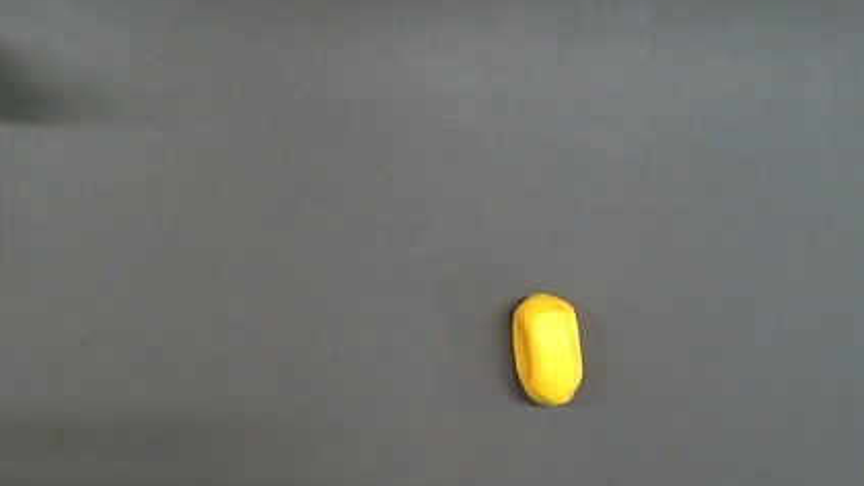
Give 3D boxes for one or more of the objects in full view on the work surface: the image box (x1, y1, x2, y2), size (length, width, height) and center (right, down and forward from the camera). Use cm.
1. yellow object: [512, 292, 584, 406]; [7.9, 4.6, 4.7]; [8.2, 7.7, 58.3] cm

